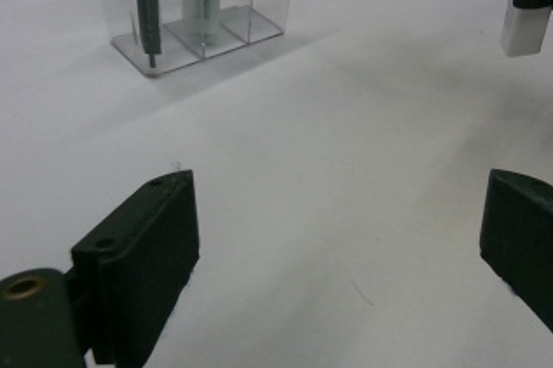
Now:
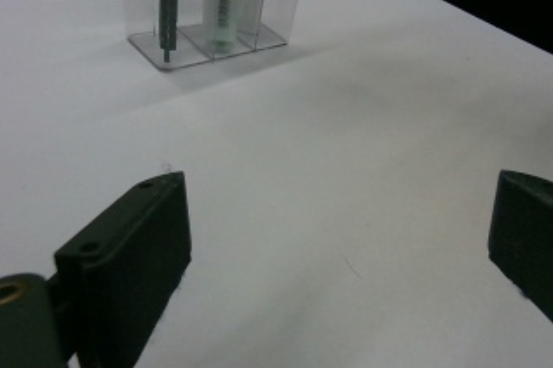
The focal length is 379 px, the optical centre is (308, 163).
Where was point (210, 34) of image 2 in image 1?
[196, 27]
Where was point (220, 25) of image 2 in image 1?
[204, 17]
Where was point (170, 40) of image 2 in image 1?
[154, 44]
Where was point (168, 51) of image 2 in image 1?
[153, 56]
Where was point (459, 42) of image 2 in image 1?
[470, 12]
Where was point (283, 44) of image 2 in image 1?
[279, 34]
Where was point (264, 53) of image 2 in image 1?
[258, 46]
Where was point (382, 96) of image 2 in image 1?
[391, 84]
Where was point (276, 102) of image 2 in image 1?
[275, 101]
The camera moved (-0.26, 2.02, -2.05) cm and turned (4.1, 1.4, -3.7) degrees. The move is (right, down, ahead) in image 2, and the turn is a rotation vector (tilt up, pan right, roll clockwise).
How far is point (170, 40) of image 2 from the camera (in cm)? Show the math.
Match in image 1: (154, 44)
Lens distortion: small
Corrected for the turn = (154, 44) rotated by (-4.1, -1.4, 3.7) degrees = (153, 62)
Disparity in y = 62 − 40 = 22 px
Pixels from centre = 62 − 163 = -101 px
Depth = (focal length × move down − pixels from centre × move ahead) ÷ disparity = (379 × 2.02 − (-101) × (-2.05)) ÷ 22 = (765.58 − 207.05) ÷ 22 = 558.53 ÷ 22 = 25.4 cm
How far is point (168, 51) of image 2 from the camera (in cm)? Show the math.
Match in image 1: (153, 56)
Lens distortion: small
Corrected for the turn = (153, 56) rotated by (-4.1, -1.4, 3.7) degrees = (151, 74)
Disparity in y = 74 − 51 = 23 px
Pixels from centre = 74 − 163 = -89 px
Depth = (focal length × move down − pixels from centre × move ahead) ÷ disparity = (379 × 2.02 − (-89) × (-2.05)) ÷ 23 = (765.58 − 182.45) ÷ 23 = 583.13 ÷ 23 = 25.4 cm
